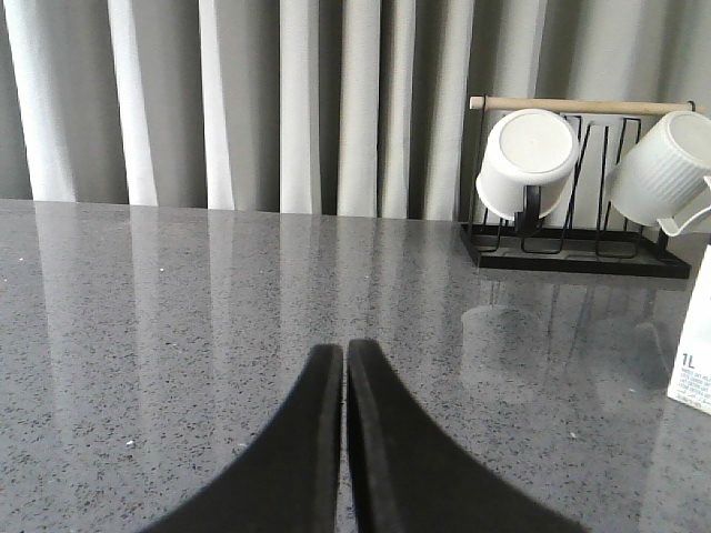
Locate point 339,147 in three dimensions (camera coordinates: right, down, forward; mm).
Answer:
(-24, -138, 791)

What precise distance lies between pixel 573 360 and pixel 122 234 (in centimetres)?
52.3

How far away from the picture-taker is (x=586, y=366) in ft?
1.321

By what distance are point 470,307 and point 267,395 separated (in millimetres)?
222

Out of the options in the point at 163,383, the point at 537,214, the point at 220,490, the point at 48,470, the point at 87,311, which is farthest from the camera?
the point at 537,214

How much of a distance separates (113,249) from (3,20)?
411 mm

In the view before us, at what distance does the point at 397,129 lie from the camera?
0.754 m

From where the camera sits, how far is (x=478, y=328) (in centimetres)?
45.6

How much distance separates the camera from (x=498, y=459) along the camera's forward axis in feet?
0.991

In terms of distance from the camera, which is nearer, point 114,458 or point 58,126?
point 114,458

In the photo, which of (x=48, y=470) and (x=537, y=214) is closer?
(x=48, y=470)

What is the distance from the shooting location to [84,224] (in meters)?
0.701

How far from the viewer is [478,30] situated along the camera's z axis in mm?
729

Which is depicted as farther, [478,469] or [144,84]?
[144,84]

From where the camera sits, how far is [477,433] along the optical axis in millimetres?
322

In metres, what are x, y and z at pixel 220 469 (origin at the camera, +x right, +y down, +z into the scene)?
(-0.071, 0.119, 0.288)

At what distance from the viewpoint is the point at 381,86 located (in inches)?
29.33

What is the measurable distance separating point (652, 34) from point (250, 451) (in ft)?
2.620

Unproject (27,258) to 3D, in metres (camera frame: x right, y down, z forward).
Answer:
(-0.349, 0.017, 0.583)

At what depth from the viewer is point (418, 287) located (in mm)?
541

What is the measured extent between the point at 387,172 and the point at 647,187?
336 millimetres

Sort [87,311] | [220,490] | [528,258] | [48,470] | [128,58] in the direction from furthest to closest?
1. [128,58]
2. [528,258]
3. [87,311]
4. [48,470]
5. [220,490]

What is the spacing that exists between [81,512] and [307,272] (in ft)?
1.086
